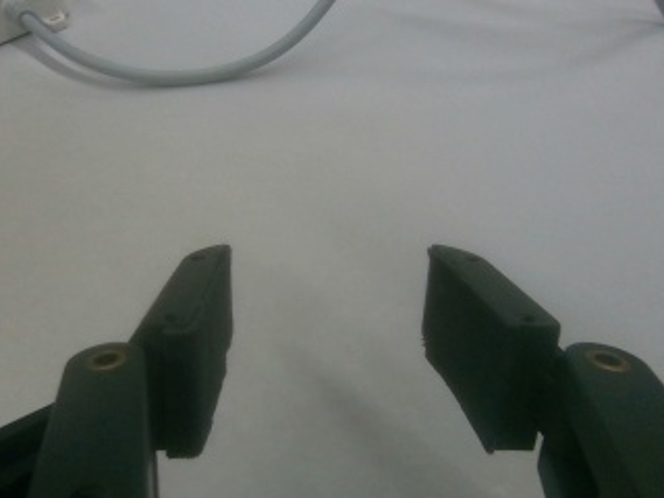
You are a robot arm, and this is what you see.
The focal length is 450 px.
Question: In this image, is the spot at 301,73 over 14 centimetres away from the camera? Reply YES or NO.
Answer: YES

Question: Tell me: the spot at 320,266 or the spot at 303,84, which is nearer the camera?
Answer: the spot at 320,266

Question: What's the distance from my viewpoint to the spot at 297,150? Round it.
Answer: about 21 centimetres

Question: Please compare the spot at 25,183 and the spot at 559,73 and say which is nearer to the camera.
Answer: the spot at 25,183

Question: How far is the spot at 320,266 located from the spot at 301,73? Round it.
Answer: about 13 centimetres

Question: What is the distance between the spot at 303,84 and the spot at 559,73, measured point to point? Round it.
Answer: about 14 centimetres

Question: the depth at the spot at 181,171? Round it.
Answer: about 20 centimetres

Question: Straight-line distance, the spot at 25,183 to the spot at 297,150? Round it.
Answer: about 12 centimetres

